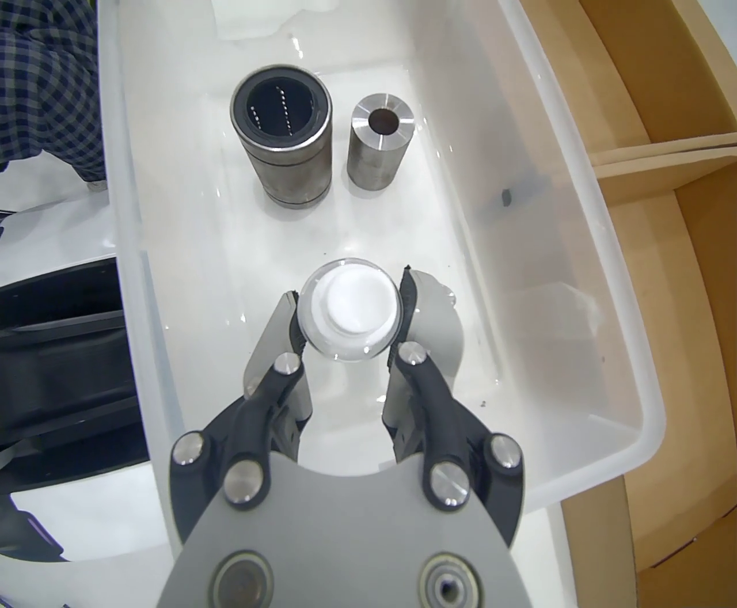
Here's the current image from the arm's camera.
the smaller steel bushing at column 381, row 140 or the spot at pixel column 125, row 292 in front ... spot at pixel column 125, row 292
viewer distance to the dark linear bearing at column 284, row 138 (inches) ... 5.4
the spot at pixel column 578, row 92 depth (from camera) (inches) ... 9.1
